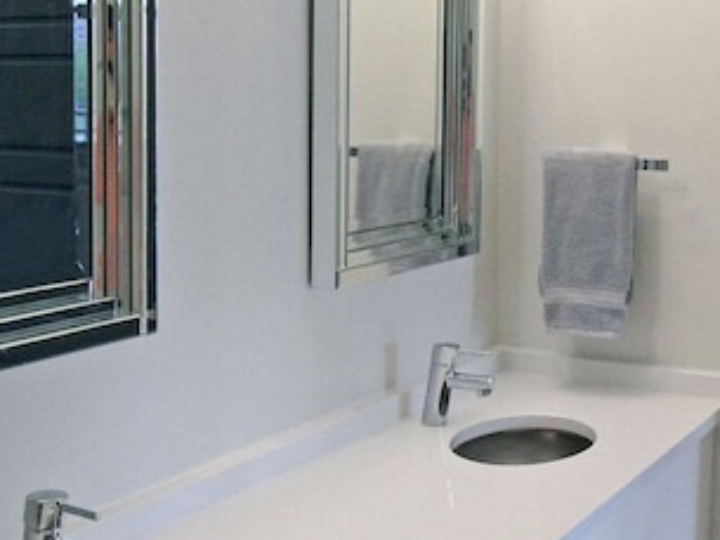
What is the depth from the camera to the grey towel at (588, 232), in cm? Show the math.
Opposite edges: (591, 150), (584, 335)
Real size parallel to the image plane ~ 36.8 cm
Apparent size = sqrt((591 - 584)**2 + (335 - 150)**2) = 185 px
Focal length ~ 1460 px
Distance = focal length * real size / apparent size = 1460 * 36.8 / 185 = 290.4 cm
